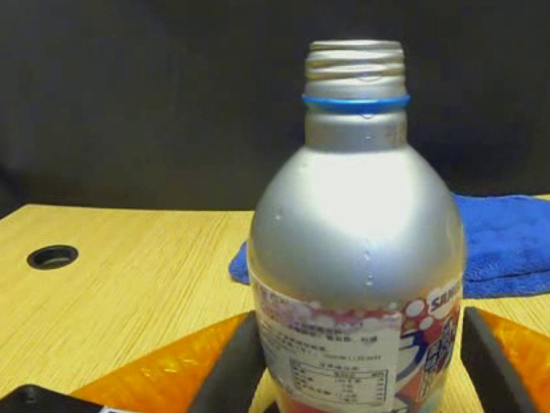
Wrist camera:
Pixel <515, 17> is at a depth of 30cm.
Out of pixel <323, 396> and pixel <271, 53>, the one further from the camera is pixel <271, 53>.
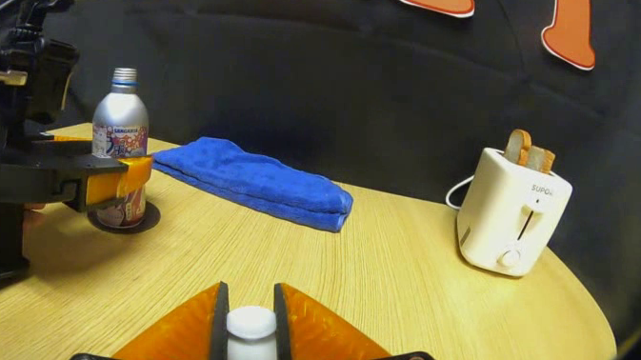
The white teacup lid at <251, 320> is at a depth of 12cm.
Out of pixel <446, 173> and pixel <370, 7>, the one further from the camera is pixel <446, 173>.
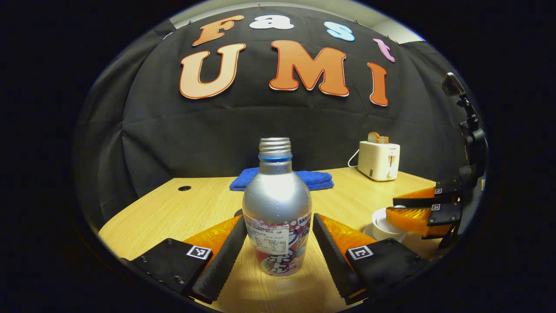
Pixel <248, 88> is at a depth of 43cm.
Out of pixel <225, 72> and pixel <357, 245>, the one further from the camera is pixel <225, 72>.
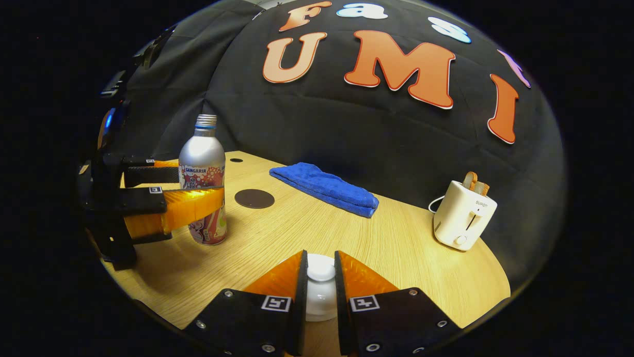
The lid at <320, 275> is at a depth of 11cm.
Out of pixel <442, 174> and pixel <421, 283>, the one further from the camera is pixel <442, 174>.
